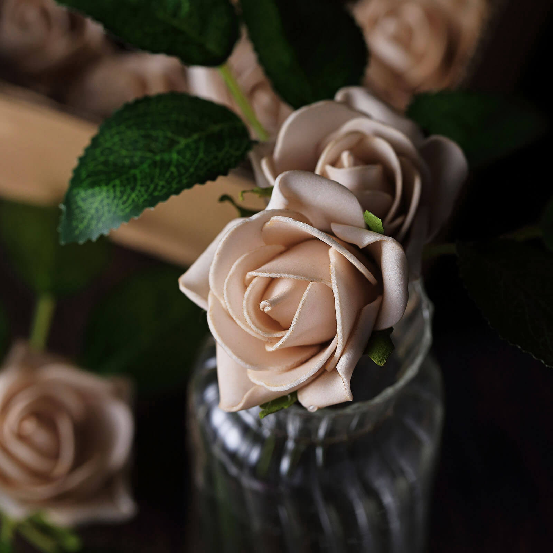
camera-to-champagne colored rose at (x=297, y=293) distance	319 millimetres
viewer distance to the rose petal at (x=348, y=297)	305 millimetres
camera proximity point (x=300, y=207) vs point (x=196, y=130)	point (x=300, y=207)
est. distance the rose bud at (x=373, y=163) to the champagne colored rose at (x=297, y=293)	68 millimetres
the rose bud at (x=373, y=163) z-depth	359 millimetres
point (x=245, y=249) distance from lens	319 millimetres
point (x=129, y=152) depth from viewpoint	368 millimetres
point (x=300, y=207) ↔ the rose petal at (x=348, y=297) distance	36 millimetres
